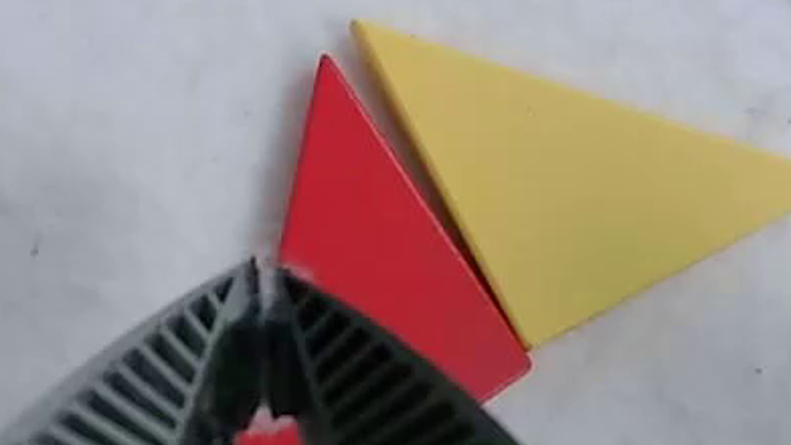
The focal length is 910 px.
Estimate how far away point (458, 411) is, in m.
0.10
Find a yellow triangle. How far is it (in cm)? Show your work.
Pixel: (581, 197)
Endpoints: (522, 337), (599, 98)
Apparent size = sqrt((599 - 522)**2 + (337 - 98)**2) = 251 px
Actual size ~ 4.5 cm
Distance = focal length * actual size / apparent size = 910 * 4.5 / 251 = 16.3 cm
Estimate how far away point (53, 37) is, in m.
0.17
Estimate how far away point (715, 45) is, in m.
0.18
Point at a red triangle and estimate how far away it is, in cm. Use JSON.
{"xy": [365, 237], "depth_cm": 15.6}
